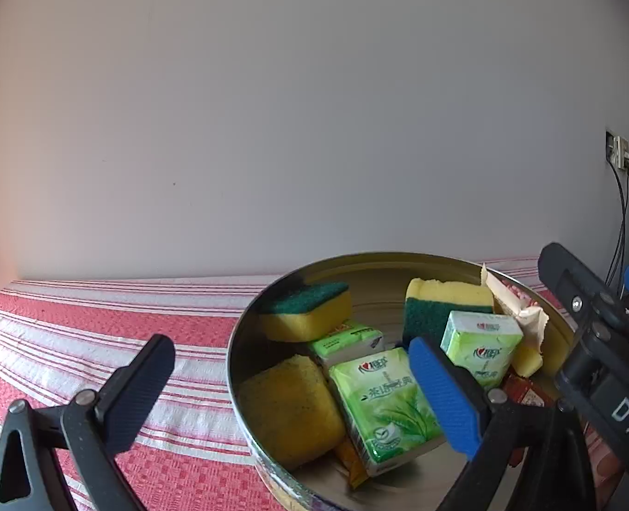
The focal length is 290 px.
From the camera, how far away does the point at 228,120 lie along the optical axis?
316 mm

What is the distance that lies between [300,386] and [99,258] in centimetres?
41.3

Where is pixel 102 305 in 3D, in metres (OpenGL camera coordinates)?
(-0.289, -0.069, -0.306)

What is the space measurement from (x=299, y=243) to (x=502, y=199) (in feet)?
1.114

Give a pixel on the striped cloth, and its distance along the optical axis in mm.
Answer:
(91, 338), 243 mm

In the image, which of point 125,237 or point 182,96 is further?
point 125,237

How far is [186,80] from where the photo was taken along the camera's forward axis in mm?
288

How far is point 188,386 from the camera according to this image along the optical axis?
0.203m

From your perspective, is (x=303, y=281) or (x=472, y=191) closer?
(x=303, y=281)

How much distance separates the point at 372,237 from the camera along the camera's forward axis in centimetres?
39.1

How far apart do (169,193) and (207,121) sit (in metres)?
0.112

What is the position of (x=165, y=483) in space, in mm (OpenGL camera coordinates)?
(-91, -148, -118)

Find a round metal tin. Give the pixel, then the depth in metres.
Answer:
(248, 333), 0.193 metres

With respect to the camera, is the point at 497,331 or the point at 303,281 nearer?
the point at 497,331

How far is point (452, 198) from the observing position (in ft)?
1.237

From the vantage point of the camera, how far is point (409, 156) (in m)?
0.349

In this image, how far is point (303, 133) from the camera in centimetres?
33.0

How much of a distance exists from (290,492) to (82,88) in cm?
52.3

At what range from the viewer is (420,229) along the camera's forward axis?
0.392 m
